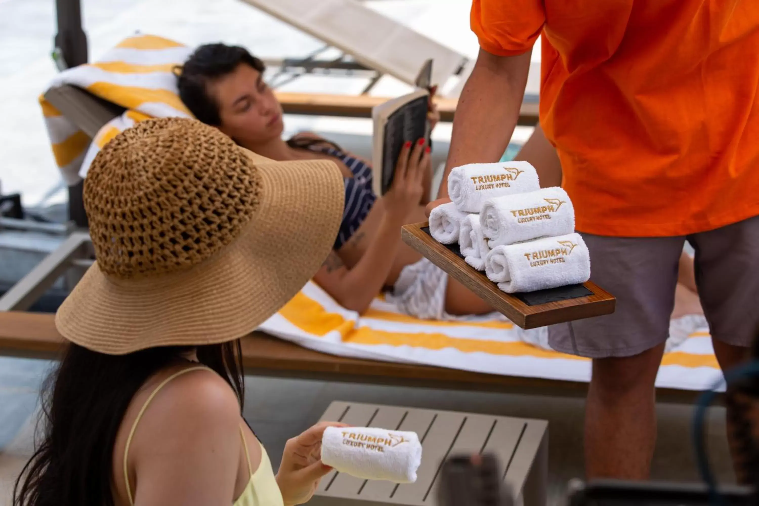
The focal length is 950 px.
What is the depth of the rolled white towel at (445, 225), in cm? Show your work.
Endpoints: (449, 202), (449, 244)
Real span ≈ 7.3 cm
Span in pixels = 244 − 202 = 42 px
Distance from the camera = focal length × real span / span in pixels = 950 × 7.3 / 42 = 165.1 cm
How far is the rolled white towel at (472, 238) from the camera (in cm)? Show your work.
Endpoints: (466, 215), (482, 270)
Real span ≈ 9.5 cm
Span in pixels = √((482 − 466)² + (270 − 215)²) = 57 px
Distance from the camera = focal length × real span / span in pixels = 950 × 9.5 / 57 = 158.3 cm
